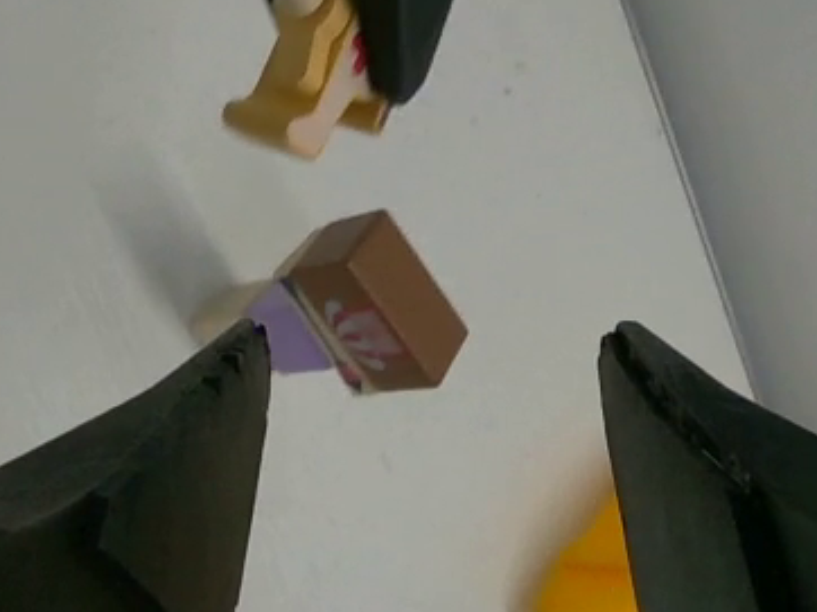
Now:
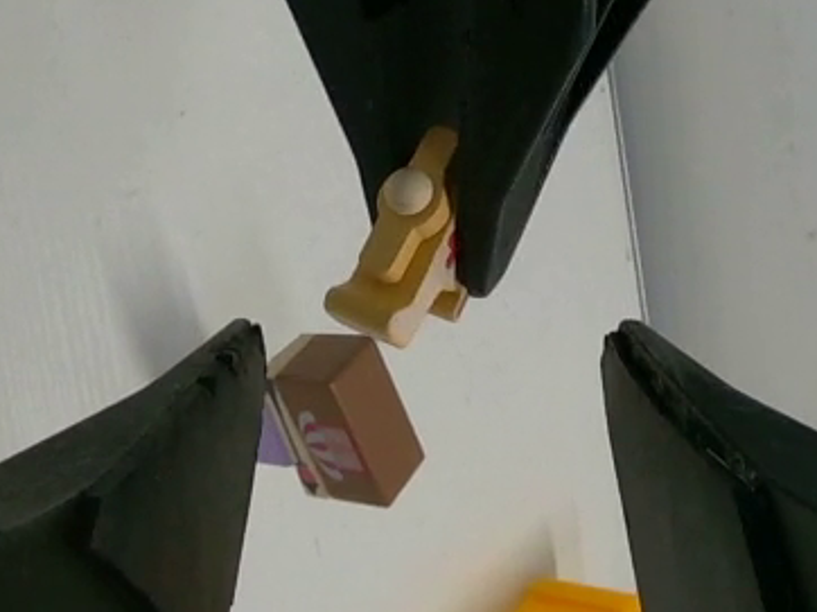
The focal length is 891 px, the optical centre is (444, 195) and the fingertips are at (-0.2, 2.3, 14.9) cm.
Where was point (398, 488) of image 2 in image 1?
[445, 367]
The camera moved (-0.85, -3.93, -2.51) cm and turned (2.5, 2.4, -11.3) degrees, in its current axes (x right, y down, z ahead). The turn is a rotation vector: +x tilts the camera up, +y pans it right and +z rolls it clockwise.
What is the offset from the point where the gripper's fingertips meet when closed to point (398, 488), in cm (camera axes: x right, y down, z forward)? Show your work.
In image 1: (445, 367)
Lens distortion: small
Corrected for the turn = (445, 367) rotated by (-2.5, -2.4, 11.3) degrees = (370, 401)
Parallax in y = 401 - 488 = -87 px
Pixels from centre = 401 - 195 = 206 px
Depth = (focal length · move down - pixels from centre · move ahead) / parallax = (891 · (-3.93) - 206 · (-2.51)) / (-87) = (-3501.63 - (-517.06)) / (-87) = -2984.57 / (-87) = 34.3 cm
Right of the camera = (x - centre x) · depth / focal length = (398 - 444) · 34.3 / 891 = -1.8 cm
Down from the camera = (y - centre y) · depth / focal length = (488 - 195) · 34.3 / 891 = 11.3 cm
Offset = (right, down, depth) - fingertips = (-1.8, 11.3, 34.3) - (-0.2, 2.3, 14.9) = (-1.6, 9.0, 19.4) cm
Is that point where the fingertips would close? no
